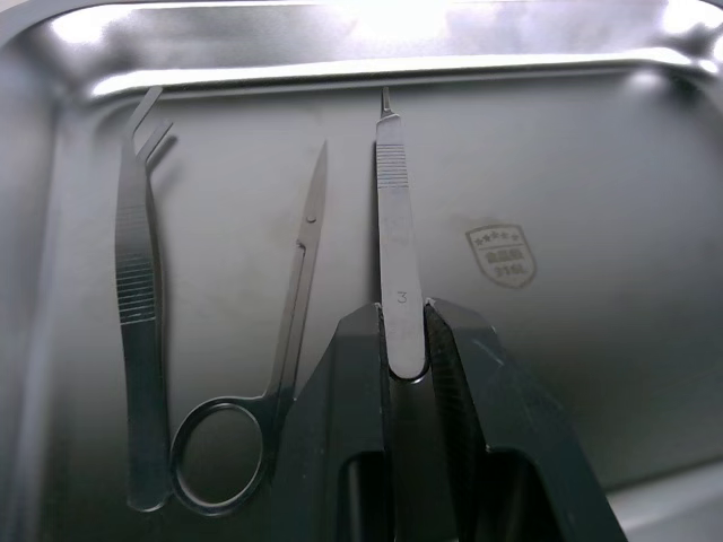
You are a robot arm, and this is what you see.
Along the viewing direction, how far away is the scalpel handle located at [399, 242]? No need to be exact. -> about 4 in
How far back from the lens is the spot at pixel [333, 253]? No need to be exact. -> about 5 in
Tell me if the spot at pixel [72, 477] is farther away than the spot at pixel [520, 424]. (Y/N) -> Y
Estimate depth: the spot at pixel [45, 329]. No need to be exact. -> about 4 in
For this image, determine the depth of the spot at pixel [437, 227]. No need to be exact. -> about 5 in
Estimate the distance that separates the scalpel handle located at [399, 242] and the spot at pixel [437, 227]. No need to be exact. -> about 1 in
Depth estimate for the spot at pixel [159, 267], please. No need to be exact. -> about 5 in
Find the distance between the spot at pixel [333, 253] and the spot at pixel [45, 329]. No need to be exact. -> about 3 in
